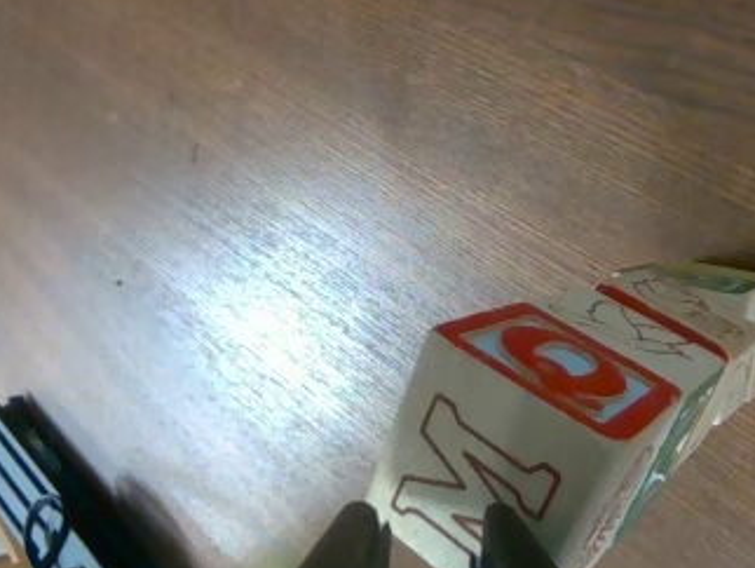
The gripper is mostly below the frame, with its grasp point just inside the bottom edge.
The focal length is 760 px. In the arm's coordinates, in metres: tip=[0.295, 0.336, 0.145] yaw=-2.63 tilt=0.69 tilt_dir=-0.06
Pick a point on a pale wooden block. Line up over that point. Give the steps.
Pale wooden block: at (538, 409)
Where the gripper would land: (474, 514)
Error right in the picture ≈ 0.007 m
Error up in the picture ≈ 0.014 m
Picture right, in the arm's axes = (cos(yaw), sin(yaw)) = (cos(-2.63), sin(-2.63)) = (-0.872, -0.490)
Picture up, in the arm's axes = (-sin(yaw), cos(yaw)) = (0.490, -0.872)
Move = error right × picture right + error up × picture up = 0.007 × (-0.872, -0.490) + 0.014 × (0.490, -0.872) = (0.001, -0.016) m
Target = tip + move = (0.295, 0.336) + (0.001, -0.016) = (0.296, 0.320) m
Distance to move = √(0.001² + (-0.016)²) = 0.016 m
Already lined up (within 0.02 m)? 0.016 < 0.02, so yes
